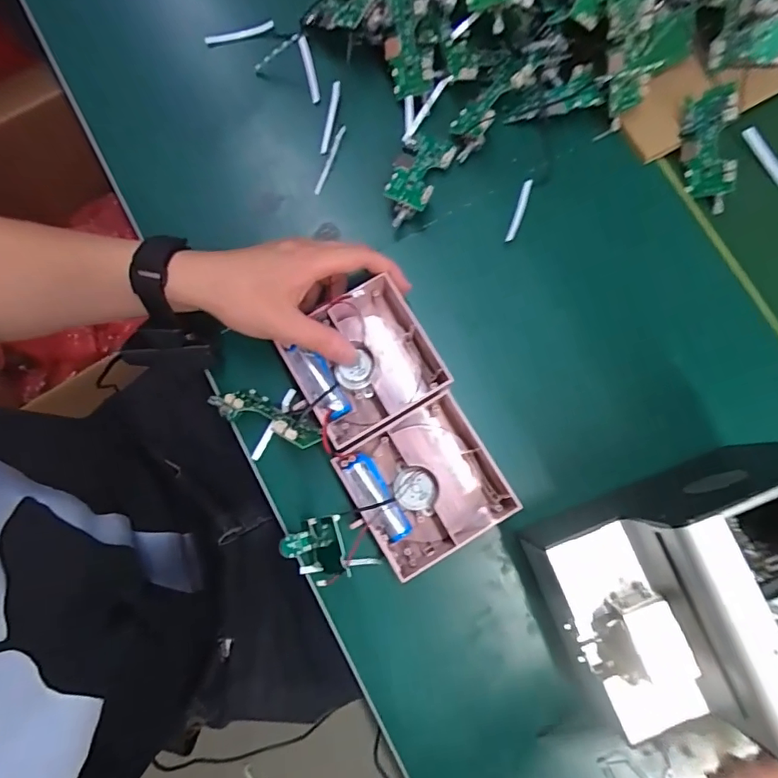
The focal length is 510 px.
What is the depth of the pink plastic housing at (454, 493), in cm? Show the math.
Opposite edges: (386, 426), (462, 546)
Real size ≈ 10.8 cm
Apparent size = √((462 − 386)² + (546 − 426)²) = 142 px
Distance from the camera = focal length × real size / apparent size = 510 × 10.8 / 142 = 38.8 cm
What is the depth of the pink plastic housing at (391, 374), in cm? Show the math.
Opposite edges: (304, 396), (420, 324)
Real size ≈ 10.8 cm
Apparent size = √((420 − 304)² + (396 − 324)²) = 137 px
Distance from the camera = focal length × real size / apparent size = 510 × 10.8 / 137 = 40.2 cm
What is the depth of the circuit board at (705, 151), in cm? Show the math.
Opposite edges: (716, 85), (713, 214)
Real size ≈ 11.1 cm
Apparent size = √((716 − 713)² + (214 − 85)²) = 129 px
Distance from the camera = focal length × real size / apparent size = 510 × 11.1 / 129 = 43.9 cm
